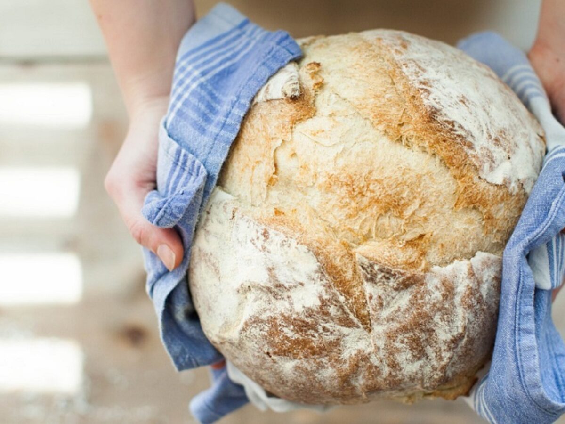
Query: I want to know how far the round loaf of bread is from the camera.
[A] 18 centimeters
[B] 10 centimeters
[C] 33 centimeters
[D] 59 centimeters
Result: D
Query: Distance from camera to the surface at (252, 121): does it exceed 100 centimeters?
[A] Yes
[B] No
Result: B
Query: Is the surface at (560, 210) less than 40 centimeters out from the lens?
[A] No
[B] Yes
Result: A
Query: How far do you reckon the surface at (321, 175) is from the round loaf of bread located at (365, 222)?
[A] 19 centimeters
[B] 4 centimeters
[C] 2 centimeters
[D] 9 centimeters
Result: B
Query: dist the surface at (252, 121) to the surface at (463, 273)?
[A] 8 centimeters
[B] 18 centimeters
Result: B
